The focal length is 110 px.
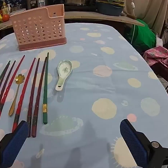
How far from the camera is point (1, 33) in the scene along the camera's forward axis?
635mm

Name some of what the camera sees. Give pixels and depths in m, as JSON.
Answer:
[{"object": "counter", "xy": [110, 81], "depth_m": 0.256}, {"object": "ceramic spoon", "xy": [64, 74], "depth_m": 0.267}]

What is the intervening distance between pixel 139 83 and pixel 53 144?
0.767 feet

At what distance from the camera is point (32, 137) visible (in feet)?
0.521

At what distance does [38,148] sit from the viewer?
14.7cm

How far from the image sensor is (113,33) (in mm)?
494

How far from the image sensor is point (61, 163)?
0.134 meters

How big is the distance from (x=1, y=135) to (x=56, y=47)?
0.312m

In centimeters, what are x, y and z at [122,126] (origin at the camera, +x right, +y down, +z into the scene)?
(4.1, 4.4, 10.8)

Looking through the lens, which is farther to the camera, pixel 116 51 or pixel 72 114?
pixel 116 51

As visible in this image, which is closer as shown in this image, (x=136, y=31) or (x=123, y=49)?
(x=123, y=49)

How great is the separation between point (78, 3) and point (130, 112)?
0.906 metres

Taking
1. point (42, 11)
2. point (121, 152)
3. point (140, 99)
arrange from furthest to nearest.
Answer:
point (42, 11) > point (140, 99) > point (121, 152)

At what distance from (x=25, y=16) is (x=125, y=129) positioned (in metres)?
0.390

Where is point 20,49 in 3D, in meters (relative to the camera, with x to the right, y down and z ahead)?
(-0.239, -0.134, 0.362)

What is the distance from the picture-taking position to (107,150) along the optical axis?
15.1 centimetres

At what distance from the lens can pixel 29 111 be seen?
19.3cm

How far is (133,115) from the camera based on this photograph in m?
0.197
